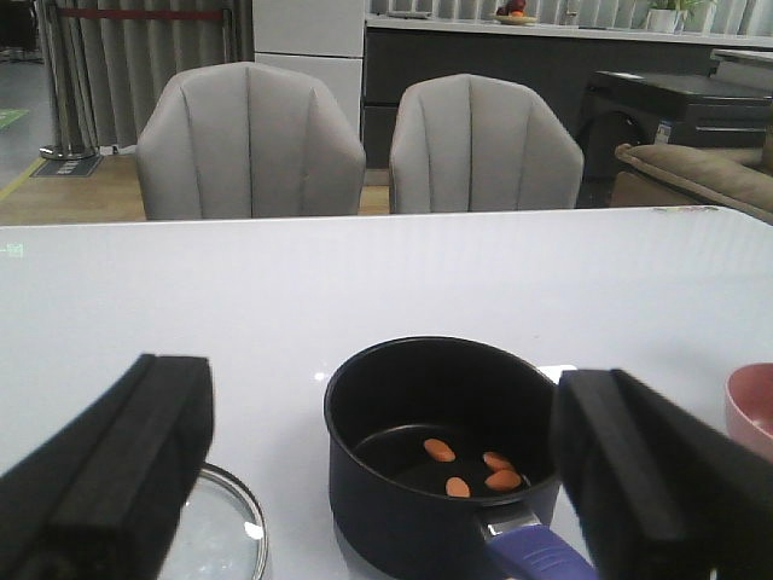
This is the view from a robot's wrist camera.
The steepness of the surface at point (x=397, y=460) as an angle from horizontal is 4 degrees.
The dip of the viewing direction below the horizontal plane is 28 degrees.
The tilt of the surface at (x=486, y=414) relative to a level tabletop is 87 degrees.
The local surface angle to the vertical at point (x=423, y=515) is 3 degrees.
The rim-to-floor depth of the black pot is 8.2 cm.
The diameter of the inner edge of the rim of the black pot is 15.6 cm.
